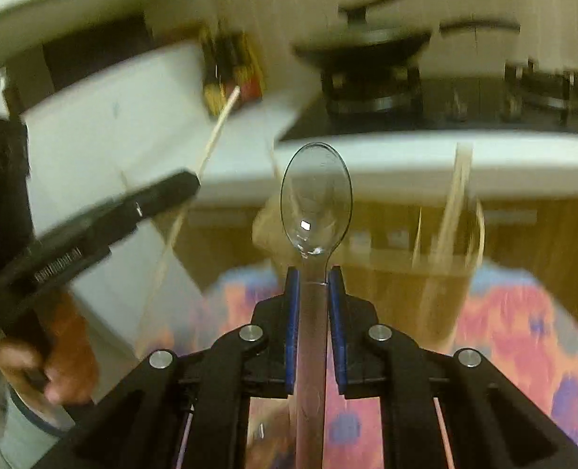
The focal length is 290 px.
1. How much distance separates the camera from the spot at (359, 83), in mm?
557 millimetres
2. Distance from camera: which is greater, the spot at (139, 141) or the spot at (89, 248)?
the spot at (139, 141)
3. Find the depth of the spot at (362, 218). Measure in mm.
272 millimetres
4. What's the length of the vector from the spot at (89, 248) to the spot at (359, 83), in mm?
613 millimetres
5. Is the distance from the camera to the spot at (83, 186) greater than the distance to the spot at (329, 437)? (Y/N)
Y
